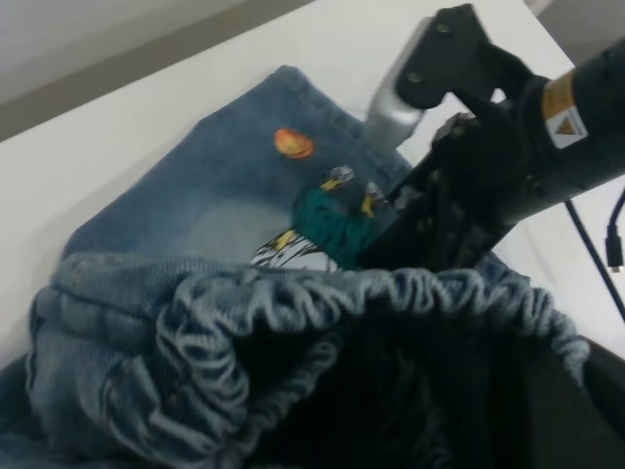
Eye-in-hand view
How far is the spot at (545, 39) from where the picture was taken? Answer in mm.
about 607 millimetres
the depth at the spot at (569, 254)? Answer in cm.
about 52 centimetres
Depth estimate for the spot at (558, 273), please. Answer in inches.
about 20 inches
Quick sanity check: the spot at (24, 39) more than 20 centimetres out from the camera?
yes
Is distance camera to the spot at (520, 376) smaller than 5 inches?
yes
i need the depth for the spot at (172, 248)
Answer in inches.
about 14 inches
